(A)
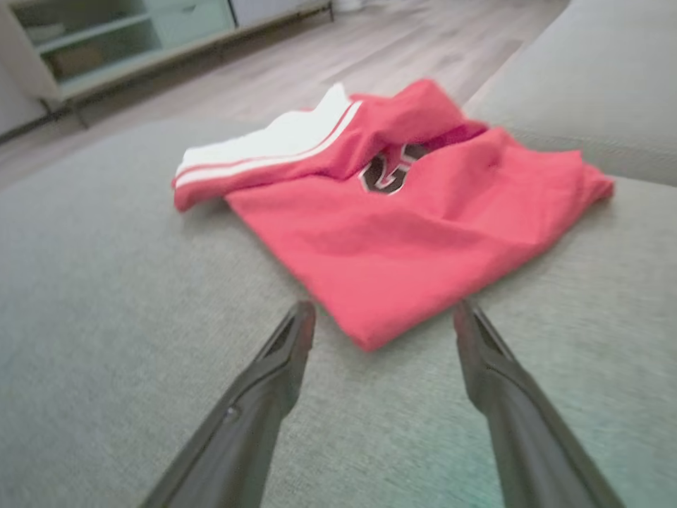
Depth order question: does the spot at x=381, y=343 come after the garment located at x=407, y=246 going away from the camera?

no

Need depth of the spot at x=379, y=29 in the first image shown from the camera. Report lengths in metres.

2.329 m

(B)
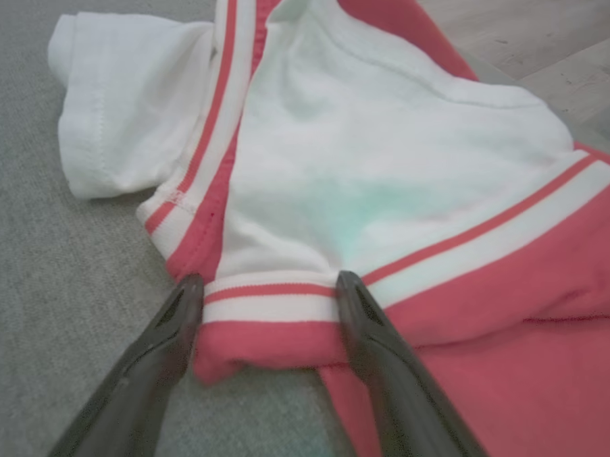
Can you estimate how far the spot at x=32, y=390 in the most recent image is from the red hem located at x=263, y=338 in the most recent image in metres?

0.072 m

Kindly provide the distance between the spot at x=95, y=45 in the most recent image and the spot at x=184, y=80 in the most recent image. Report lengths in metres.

0.040 m

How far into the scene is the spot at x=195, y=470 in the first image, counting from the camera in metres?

0.062 m

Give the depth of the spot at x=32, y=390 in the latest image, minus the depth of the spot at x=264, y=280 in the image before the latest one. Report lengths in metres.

-0.125 m

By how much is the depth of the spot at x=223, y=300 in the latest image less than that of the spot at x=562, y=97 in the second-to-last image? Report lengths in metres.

0.319 m

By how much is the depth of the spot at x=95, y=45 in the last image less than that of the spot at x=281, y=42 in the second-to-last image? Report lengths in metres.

2.271 m

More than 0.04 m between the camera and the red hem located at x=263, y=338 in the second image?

yes

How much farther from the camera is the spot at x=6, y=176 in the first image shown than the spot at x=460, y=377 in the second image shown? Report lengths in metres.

1.346 m

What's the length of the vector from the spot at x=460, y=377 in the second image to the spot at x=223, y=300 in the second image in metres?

0.075 m

